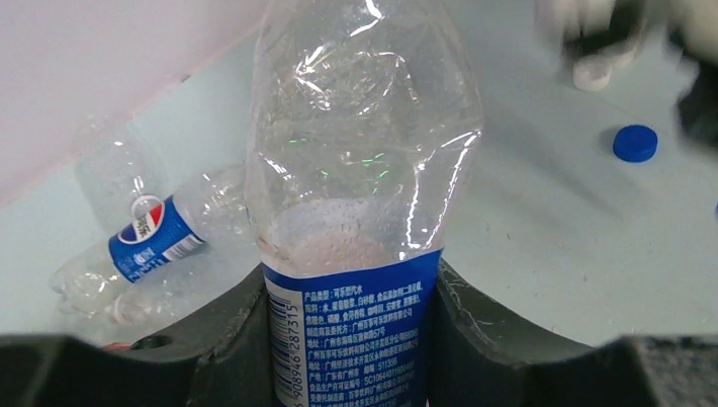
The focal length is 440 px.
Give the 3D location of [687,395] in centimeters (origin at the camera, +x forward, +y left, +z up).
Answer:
(3.3, -2.6, -1.5)

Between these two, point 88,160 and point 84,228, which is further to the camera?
point 88,160

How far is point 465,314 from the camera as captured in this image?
0.09 meters

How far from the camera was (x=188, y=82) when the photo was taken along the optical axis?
62.9 centimetres

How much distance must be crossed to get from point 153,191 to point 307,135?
0.48m

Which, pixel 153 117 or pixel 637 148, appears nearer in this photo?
pixel 637 148

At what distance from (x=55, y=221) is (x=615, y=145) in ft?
2.11

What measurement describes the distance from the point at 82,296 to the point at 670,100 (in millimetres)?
554

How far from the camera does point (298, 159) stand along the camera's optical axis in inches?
3.52

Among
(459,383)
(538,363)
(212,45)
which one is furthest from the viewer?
(212,45)

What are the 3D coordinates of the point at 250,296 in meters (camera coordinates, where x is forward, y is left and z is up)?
(0.100, 0.025, -0.021)

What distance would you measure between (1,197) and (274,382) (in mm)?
725

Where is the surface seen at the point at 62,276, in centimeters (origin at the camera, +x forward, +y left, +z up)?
(41.7, 28.5, -7.0)

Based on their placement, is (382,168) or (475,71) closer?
(382,168)

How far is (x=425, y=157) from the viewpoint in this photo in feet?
0.31

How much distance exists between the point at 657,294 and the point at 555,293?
2.51 inches

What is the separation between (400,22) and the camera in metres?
0.09

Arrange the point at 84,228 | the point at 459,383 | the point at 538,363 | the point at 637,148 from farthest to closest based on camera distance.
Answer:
the point at 84,228, the point at 637,148, the point at 459,383, the point at 538,363

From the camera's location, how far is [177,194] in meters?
0.43

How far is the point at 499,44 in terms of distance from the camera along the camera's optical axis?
45.6cm

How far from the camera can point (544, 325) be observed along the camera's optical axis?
301mm

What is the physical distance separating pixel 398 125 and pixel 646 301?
0.28 metres

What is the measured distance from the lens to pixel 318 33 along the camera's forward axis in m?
0.09
